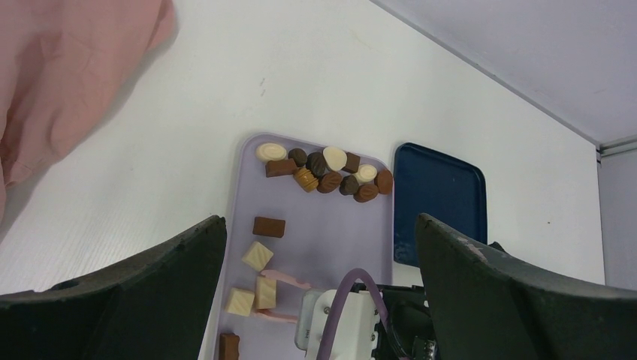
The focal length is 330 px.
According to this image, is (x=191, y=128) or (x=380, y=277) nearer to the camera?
(x=191, y=128)

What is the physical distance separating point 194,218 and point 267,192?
8.8 cm

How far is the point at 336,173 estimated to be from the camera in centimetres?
42.4

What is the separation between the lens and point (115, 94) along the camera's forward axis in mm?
321

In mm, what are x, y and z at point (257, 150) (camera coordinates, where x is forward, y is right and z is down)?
(396, -81, -38)

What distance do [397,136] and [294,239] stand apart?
0.234 metres

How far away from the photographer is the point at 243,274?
14.25 inches

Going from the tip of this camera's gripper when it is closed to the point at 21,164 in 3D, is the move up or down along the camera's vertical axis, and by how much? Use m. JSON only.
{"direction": "up", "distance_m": 0.033}

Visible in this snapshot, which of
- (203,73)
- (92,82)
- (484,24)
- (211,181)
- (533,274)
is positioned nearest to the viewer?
(533,274)

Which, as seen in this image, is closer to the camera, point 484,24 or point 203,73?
point 203,73

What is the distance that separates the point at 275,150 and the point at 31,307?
0.354 m

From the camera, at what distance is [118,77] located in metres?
0.318

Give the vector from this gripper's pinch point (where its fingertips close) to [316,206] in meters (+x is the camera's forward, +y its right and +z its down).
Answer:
(0.270, -0.007, 0.014)

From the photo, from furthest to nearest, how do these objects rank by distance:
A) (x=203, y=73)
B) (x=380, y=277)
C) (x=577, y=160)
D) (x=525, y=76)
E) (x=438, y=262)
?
1. (x=577, y=160)
2. (x=525, y=76)
3. (x=380, y=277)
4. (x=203, y=73)
5. (x=438, y=262)

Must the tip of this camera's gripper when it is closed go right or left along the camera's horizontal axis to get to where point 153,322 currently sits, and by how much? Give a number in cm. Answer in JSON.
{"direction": "left", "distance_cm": 4.3}

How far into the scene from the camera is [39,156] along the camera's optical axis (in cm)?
28.9

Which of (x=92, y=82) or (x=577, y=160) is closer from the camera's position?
(x=92, y=82)

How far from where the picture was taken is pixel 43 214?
300mm

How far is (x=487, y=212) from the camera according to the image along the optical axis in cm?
55.4

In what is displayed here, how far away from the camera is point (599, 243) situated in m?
0.680

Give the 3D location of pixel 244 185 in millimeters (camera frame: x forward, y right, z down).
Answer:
(385, -94, 5)

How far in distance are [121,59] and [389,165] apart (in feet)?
1.169

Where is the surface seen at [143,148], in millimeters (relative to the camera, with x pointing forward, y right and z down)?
(348, -194, -35)

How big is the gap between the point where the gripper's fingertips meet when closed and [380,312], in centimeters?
14.1

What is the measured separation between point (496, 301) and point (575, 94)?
80.4 centimetres

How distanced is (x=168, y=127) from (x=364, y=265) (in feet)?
0.965

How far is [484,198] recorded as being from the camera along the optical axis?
54.9 centimetres
